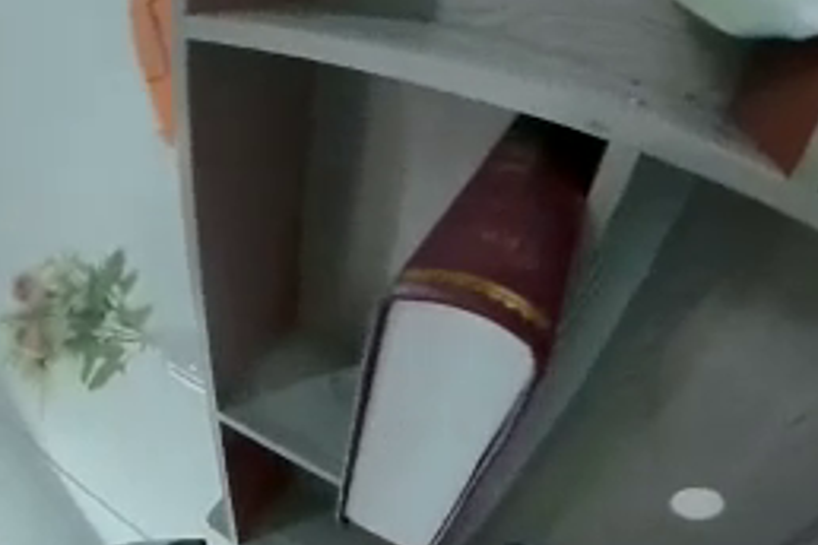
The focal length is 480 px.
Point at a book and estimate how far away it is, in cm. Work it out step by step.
Location: (464, 327)
Endpoints: (390, 288), (541, 369)
Span in pixels = √((541 − 390)² + (369 − 288)²) = 171 px
Physical span ≈ 4.4 cm
Distance from the camera = focal length × physical span / span in pixels = 480 × 4.4 / 171 = 12.4 cm
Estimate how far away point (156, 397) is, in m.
0.804
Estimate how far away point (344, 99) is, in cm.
33.9
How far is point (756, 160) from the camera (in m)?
0.143
